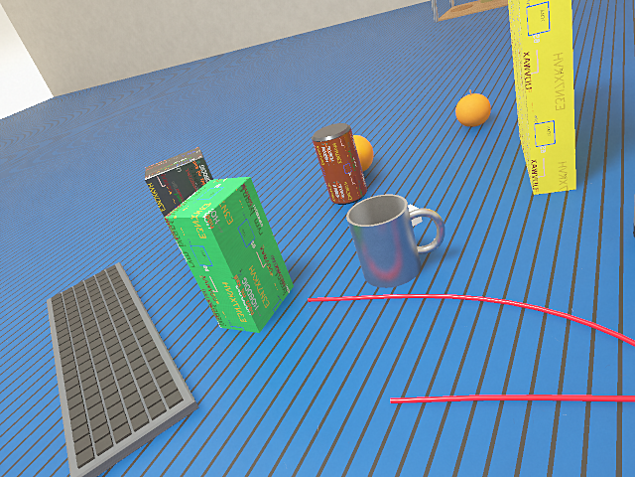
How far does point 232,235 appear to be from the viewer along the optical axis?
0.530m

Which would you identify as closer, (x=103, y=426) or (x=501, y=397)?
(x=501, y=397)

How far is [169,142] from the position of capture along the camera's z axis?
5.150 ft

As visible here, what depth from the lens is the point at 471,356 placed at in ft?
1.475

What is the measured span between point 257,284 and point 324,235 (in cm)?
19.3

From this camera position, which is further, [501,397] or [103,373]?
[103,373]

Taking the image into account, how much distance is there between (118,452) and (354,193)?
502mm

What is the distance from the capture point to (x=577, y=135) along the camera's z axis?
766 millimetres

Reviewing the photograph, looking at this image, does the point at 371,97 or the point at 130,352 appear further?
the point at 371,97

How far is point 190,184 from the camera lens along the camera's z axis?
2.422ft

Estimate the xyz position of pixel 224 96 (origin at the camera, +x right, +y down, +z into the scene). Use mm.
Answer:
(-389, -593, 1983)

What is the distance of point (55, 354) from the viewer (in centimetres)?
64.1

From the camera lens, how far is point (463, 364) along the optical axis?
0.444 metres

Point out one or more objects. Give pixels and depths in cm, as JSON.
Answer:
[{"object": "keyboard", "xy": [111, 373], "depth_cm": 56.3}, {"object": "can", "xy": [339, 163], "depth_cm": 75.8}, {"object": "mug", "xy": [390, 238], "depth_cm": 54.0}, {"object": "box", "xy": [231, 252], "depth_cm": 52.8}]

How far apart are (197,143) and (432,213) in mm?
1057

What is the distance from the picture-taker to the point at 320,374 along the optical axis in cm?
48.7

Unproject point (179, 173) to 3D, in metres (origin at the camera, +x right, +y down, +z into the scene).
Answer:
(-0.213, -0.100, 0.726)

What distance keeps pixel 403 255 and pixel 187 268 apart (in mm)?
381
